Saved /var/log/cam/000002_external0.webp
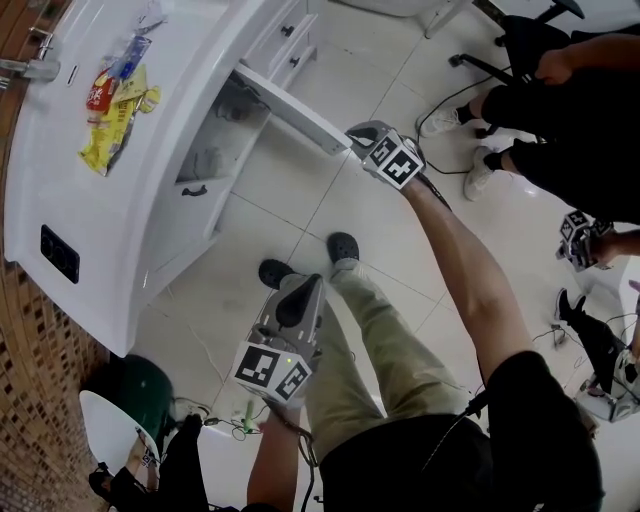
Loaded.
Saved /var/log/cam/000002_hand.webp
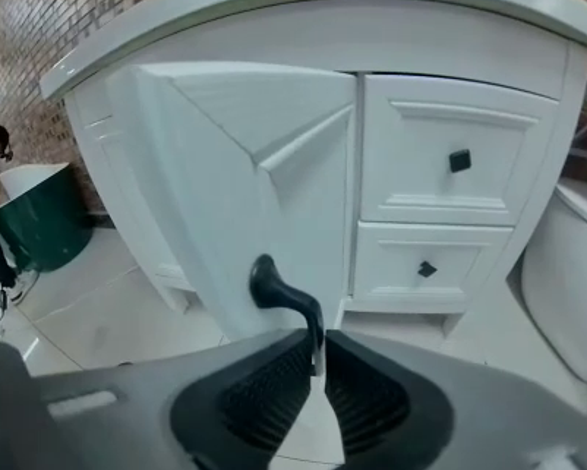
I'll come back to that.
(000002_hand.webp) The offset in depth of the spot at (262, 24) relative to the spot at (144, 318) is -59.8 cm.
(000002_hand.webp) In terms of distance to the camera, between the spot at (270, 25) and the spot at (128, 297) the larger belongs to the spot at (128, 297).
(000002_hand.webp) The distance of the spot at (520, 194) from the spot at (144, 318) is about 117.9 cm.
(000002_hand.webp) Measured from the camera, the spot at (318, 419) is 48.1 cm away.
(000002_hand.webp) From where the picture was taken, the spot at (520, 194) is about 24.2 cm away.
